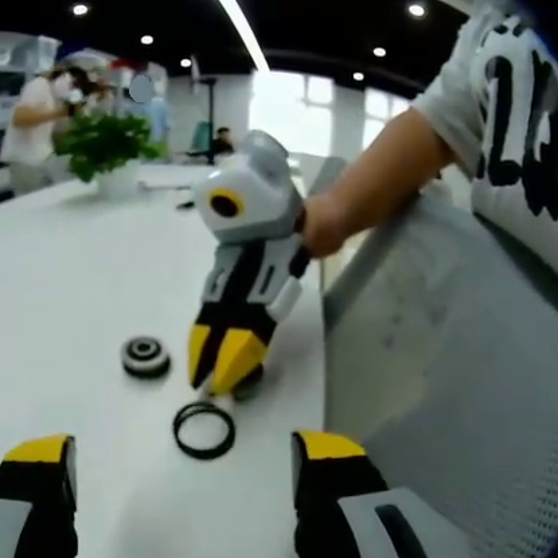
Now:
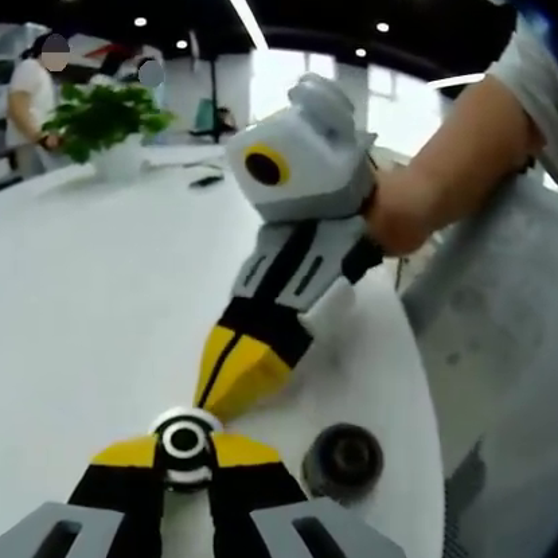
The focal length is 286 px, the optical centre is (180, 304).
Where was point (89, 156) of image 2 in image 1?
[93, 176]
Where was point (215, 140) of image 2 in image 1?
[210, 161]
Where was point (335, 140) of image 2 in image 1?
moved
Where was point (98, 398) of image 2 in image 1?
[99, 337]
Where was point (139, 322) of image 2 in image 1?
[126, 299]
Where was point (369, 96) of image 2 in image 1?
[365, 118]
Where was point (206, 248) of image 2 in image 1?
[178, 256]
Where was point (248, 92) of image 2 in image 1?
[247, 112]
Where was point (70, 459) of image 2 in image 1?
[80, 366]
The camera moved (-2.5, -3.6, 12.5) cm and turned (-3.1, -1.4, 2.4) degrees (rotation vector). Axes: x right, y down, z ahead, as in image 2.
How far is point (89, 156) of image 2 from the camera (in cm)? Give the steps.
Same point in image 1: (93, 176)
Lens distortion: too large to triangulate
Depth ≈ 67.2 cm
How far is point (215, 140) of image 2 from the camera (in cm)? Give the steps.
Same point in image 1: (210, 161)
Lens distortion: too large to triangulate
Depth ≈ 184.4 cm
